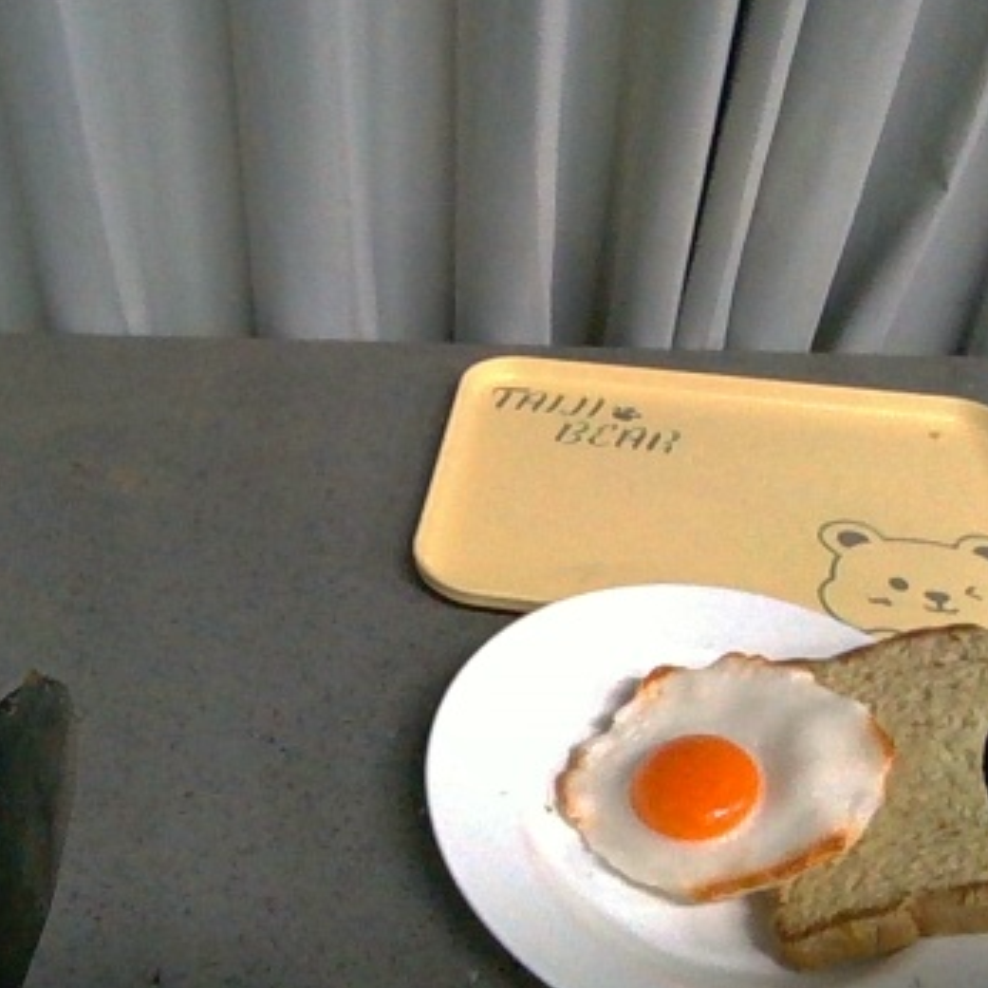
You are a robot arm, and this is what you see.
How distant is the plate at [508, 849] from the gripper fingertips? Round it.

11 in

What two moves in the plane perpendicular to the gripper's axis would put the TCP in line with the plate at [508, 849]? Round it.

right: 1 in, down: 9 in

